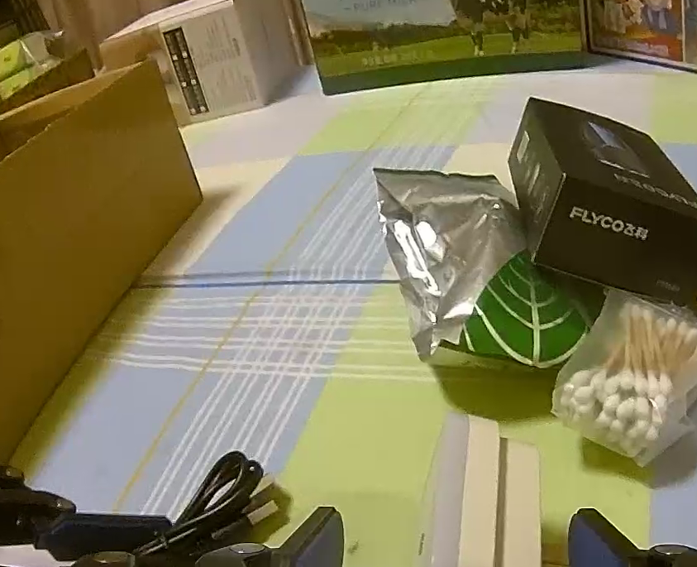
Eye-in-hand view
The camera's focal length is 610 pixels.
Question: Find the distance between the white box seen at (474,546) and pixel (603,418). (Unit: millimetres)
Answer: 101

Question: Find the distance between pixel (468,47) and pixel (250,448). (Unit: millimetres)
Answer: 473

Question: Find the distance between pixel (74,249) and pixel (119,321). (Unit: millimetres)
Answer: 57

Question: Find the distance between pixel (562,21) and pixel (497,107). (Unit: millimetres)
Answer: 127

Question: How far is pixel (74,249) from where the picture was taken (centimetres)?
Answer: 37.1

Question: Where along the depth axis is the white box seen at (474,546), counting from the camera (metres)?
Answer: 0.115

